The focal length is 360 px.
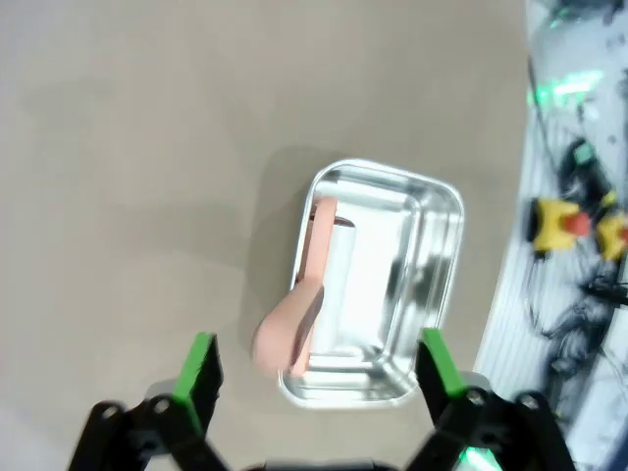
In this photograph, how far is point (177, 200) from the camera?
0.264 metres

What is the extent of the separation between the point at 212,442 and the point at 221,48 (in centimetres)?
35.5

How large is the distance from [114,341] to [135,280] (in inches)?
2.40

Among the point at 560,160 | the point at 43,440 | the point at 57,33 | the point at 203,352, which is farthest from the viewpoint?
the point at 560,160

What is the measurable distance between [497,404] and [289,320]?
84 mm

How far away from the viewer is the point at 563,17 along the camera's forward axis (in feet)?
1.462

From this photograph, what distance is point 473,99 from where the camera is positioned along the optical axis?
1.029 ft

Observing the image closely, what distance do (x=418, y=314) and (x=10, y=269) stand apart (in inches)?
14.43

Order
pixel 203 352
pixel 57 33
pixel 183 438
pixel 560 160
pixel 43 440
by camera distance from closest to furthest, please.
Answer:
pixel 183 438 → pixel 203 352 → pixel 57 33 → pixel 43 440 → pixel 560 160

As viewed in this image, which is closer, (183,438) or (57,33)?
(183,438)

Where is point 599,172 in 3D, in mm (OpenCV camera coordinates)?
(534, -128, 504)

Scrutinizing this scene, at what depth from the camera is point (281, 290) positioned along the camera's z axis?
0.973 ft

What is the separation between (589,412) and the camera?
644mm

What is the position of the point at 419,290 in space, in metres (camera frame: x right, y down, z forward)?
(0.094, 0.044, 0.303)

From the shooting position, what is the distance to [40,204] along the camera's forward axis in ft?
0.766

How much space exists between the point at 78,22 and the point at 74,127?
97 millimetres

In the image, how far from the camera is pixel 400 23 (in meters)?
0.283

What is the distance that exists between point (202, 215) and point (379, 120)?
0.169 m

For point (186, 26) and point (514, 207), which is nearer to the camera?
point (186, 26)

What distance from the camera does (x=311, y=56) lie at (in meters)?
0.271

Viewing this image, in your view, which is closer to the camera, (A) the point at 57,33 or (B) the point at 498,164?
(A) the point at 57,33

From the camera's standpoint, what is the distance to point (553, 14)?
46.6cm

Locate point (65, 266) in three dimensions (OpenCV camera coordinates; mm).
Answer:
(-206, 21, 246)
